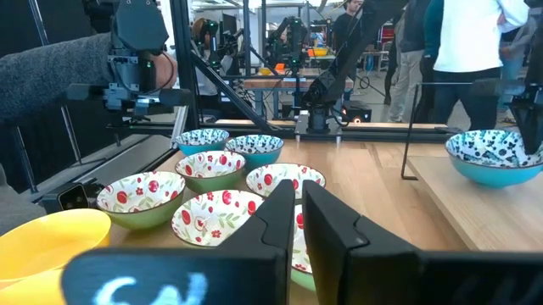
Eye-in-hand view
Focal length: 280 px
**Question:** Which sideways direction is toward the yellow bowl at pixel 42,244 for the gripper, left or right?
**Answer:** left

**Question:** down or up in the image to bring the gripper closer to the mini bowl at pixel 140,200?
**Answer:** down

**Question:** In the picture, would the yellow bowl at pixel 42,244 be moved right or left to get to the mini bowl at pixel 140,200?
**Answer:** right

